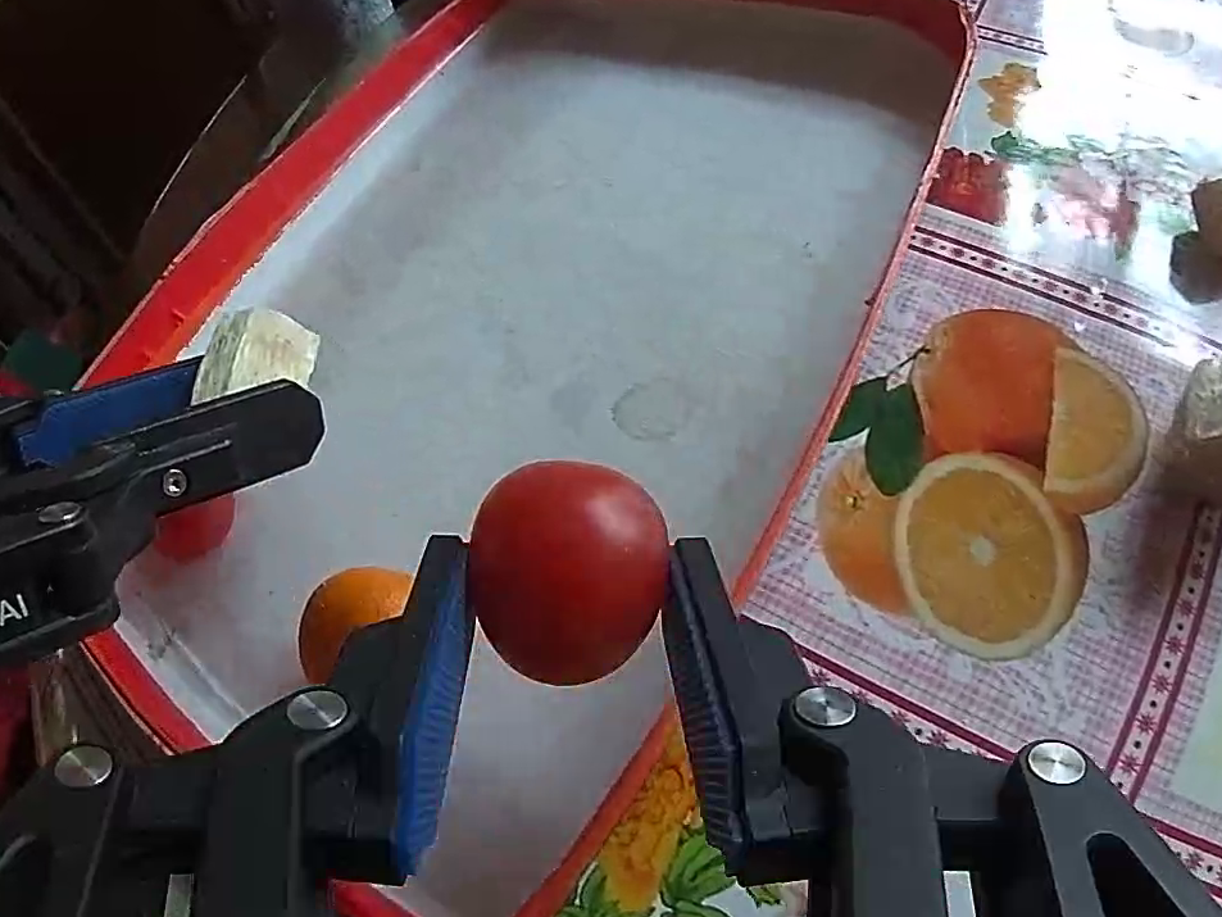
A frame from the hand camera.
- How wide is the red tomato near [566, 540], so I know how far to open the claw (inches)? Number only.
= 1.1
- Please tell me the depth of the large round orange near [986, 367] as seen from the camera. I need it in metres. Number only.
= 0.177
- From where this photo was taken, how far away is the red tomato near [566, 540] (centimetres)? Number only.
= 10.7
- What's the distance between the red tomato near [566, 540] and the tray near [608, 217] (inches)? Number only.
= 6.0
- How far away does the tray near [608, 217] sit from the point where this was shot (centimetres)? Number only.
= 24.2
